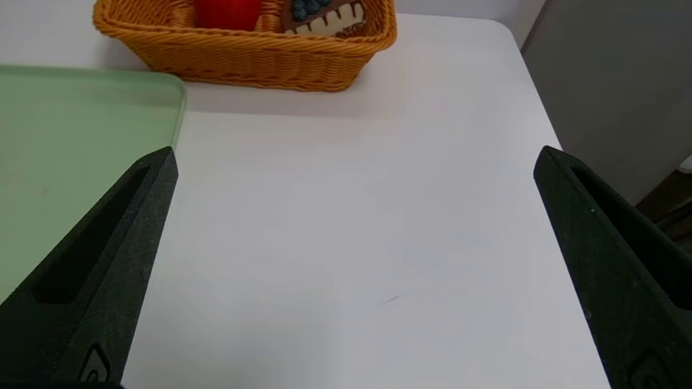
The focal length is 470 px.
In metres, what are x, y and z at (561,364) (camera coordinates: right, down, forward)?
(0.163, 0.130, 0.370)

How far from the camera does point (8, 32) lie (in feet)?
1.654

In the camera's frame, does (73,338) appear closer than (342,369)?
Yes

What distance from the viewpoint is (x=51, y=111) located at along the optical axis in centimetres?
44.4

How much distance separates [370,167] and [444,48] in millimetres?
228

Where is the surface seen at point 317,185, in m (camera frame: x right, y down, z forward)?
(-0.027, -0.009, 0.439)

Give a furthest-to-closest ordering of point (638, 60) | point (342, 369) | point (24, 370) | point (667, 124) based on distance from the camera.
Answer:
point (667, 124)
point (638, 60)
point (342, 369)
point (24, 370)

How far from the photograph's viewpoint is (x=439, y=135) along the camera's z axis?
49.7 centimetres

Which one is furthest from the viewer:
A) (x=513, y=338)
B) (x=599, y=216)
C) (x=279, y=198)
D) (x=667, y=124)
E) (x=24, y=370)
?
(x=667, y=124)

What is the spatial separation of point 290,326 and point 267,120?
21.8 cm

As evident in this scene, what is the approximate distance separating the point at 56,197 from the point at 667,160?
0.942 meters

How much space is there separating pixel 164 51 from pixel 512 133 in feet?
1.224

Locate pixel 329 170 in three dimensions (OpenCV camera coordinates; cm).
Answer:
(-1.6, -2.4, 45.1)

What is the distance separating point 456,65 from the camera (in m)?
0.571

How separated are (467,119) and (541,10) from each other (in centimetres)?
30.2

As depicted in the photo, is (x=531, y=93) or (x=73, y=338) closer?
(x=73, y=338)

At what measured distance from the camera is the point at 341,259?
0.396 metres

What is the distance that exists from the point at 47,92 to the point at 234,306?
31.1cm

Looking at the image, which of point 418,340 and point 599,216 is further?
point 418,340

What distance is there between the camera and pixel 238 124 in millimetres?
470

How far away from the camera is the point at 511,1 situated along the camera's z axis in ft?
2.040

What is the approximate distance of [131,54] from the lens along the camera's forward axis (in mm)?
508

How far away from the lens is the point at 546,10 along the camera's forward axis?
27.41 inches
